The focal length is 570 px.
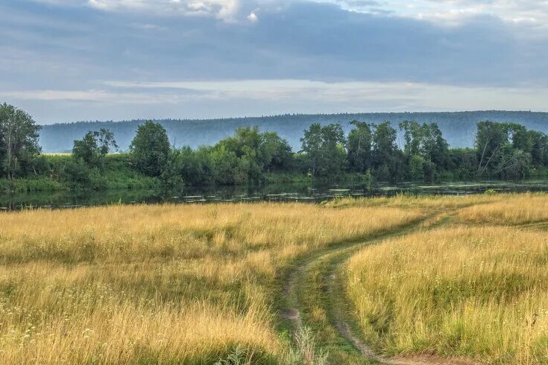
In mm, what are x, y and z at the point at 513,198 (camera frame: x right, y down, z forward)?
(15583, 1027, 35659)

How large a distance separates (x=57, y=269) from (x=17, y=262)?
9.00 ft

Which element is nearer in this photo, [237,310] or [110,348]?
[110,348]

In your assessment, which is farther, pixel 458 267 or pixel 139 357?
pixel 458 267

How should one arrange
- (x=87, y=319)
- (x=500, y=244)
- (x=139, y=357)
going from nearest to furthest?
1. (x=139, y=357)
2. (x=87, y=319)
3. (x=500, y=244)

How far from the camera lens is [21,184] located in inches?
2870

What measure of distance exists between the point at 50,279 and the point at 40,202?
153 ft

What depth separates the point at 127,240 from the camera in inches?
765

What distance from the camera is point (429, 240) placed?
18.7 meters

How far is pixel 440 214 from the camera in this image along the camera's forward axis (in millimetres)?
29267

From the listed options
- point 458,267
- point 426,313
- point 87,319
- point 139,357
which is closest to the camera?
point 139,357

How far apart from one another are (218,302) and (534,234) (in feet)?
41.0

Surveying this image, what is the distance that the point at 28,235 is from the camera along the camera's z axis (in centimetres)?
2038

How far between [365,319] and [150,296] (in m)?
4.83

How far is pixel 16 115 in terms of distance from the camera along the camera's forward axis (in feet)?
258

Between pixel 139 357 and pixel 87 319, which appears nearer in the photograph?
pixel 139 357

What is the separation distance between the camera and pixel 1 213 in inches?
1197

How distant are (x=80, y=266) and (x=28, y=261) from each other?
213 centimetres

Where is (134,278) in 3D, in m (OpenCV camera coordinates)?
(-3.40, 2.38, 14.32)

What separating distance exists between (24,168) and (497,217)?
66.3 m

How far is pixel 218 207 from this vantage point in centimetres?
3172

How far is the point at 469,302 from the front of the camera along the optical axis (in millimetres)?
10658

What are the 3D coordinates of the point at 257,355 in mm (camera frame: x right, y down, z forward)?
(-205, 2227, 7230)
